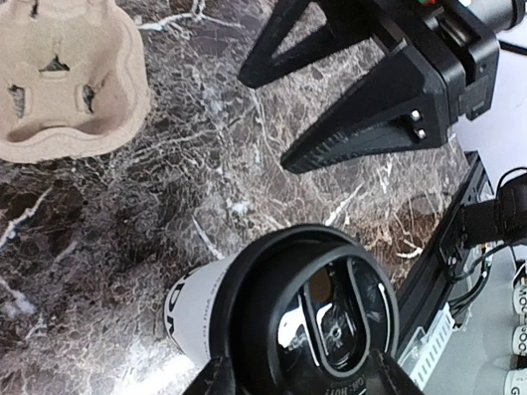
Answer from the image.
Input: How far do the fingertips need to slide left or right to match up with the takeout coffee located at (310, 338)?
Output: right 4 mm
Input: Quick one: is the brown pulp cup carrier located at (63, 60) leftward of the tool tip?
[a] Yes
[b] No
Output: a
Input: Tell me the distance from the viewpoint to the brown pulp cup carrier located at (63, 60).
[a] 251 mm
[b] 176 mm
[c] 86 mm
[d] 123 mm
Output: b
Input: On the wrist camera, does the arm need to shift up or down to be pointed dead at the brown pulp cup carrier located at (63, 60)?
[a] up
[b] down
Output: a
Input: How far must the end effector move forward until its tips are level with the takeout coffee located at (310, 338)?
Output: 19 mm
